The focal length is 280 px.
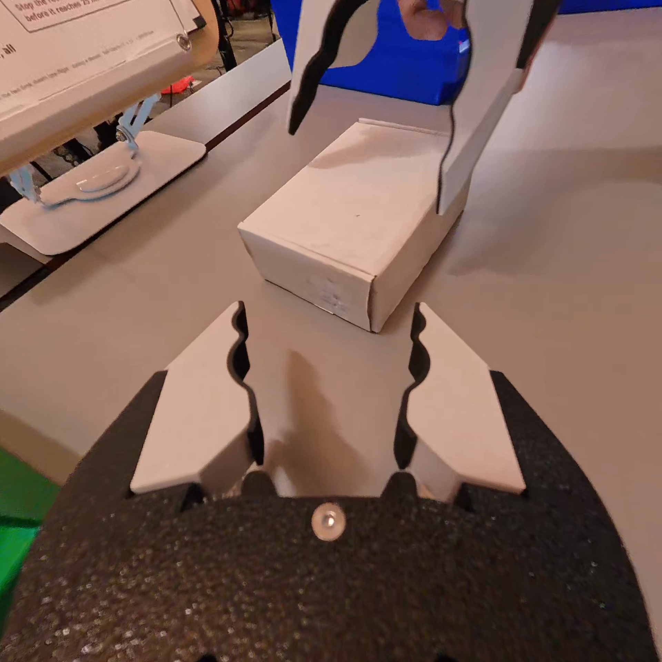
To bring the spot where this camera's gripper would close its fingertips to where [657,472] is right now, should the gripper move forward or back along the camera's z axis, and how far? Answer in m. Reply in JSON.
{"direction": "back", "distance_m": 0.021}

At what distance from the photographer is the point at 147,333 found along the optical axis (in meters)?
0.217

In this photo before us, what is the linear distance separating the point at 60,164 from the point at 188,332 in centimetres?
276.7

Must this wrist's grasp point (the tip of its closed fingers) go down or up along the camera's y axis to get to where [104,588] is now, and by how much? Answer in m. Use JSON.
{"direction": "down", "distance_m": 0.055}

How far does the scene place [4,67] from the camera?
19.4 centimetres

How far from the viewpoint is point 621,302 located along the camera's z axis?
0.586 feet

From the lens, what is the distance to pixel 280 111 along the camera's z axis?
399 mm

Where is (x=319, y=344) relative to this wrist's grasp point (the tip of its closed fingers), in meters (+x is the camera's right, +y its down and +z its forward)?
(-0.008, 0.024, 0.040)

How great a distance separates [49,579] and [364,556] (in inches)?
2.07

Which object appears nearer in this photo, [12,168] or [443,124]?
[12,168]

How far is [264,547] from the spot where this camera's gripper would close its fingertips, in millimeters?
118

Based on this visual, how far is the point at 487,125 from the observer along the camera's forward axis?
13.1cm

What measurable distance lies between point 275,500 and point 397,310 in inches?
6.46

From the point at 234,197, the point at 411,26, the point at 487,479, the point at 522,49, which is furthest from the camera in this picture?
the point at 234,197

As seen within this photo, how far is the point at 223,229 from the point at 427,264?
7.72 inches

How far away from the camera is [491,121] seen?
0.425 feet

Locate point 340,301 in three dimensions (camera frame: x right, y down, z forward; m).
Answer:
(0.006, -0.019, 0.180)

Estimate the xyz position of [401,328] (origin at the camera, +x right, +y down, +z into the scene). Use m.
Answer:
(0.048, -0.002, 0.191)

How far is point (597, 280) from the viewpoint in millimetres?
190

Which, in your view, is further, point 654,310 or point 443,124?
point 443,124

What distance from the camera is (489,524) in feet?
0.173

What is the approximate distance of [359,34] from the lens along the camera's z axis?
169mm

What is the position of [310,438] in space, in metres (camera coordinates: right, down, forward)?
(-0.012, 0.062, 0.161)

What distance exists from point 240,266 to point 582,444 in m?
0.258

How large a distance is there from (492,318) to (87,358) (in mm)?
296

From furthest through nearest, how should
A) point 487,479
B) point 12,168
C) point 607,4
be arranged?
point 607,4 > point 12,168 > point 487,479

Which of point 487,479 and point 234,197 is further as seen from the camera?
point 234,197
